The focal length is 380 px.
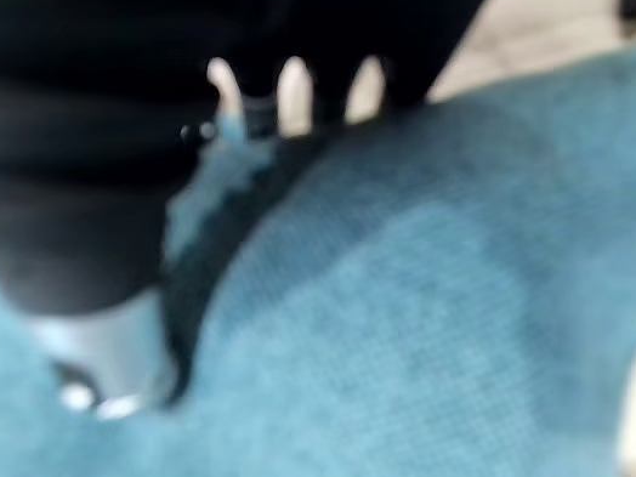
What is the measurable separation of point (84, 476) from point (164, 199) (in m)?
0.079

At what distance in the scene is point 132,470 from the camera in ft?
0.303

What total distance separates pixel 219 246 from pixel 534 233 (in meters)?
0.069

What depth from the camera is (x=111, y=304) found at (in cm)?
6.5

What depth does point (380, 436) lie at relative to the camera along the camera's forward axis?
75mm

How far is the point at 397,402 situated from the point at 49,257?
6.6cm

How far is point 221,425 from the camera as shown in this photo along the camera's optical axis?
87mm

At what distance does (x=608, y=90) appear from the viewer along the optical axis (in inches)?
3.95

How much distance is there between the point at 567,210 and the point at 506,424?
0.154 feet

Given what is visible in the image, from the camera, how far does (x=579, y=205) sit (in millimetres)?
88

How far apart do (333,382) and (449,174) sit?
0.050 metres

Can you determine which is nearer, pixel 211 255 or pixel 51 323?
pixel 51 323

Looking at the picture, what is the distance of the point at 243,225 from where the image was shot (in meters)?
0.091

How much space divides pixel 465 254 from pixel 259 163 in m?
0.053

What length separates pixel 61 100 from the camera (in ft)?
0.146

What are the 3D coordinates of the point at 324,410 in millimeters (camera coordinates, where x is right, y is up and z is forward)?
(1, -35, 78)

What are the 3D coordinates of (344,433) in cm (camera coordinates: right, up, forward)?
(0.5, -3.9, 7.7)

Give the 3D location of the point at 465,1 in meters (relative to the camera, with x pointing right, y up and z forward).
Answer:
(0.030, 0.048, 0.079)

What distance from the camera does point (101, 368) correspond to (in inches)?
2.82
